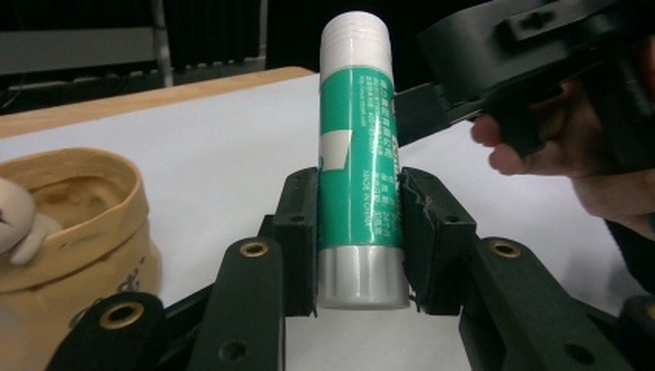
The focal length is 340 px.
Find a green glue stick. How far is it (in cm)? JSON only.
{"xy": [362, 283], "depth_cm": 7.5}
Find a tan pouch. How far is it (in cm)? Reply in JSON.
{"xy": [96, 260], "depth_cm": 14.2}
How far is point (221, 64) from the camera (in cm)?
240.9
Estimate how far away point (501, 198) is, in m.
0.338
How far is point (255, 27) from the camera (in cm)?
246.2
